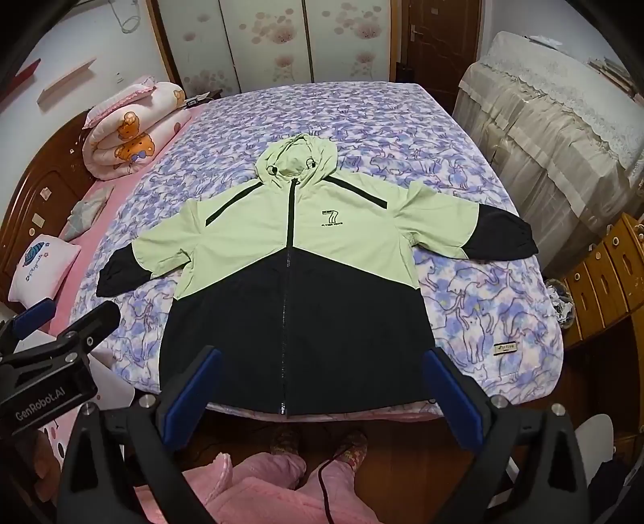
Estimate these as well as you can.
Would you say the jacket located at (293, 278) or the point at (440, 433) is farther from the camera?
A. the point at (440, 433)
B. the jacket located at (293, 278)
A

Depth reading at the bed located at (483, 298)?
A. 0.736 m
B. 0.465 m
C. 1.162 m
B

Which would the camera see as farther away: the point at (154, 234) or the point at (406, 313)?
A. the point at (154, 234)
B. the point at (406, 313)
A

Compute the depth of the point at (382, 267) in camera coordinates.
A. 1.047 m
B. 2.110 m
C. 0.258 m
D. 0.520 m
D

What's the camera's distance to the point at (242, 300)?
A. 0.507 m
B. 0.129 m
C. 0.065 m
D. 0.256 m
A

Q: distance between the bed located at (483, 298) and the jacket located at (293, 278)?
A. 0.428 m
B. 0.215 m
A

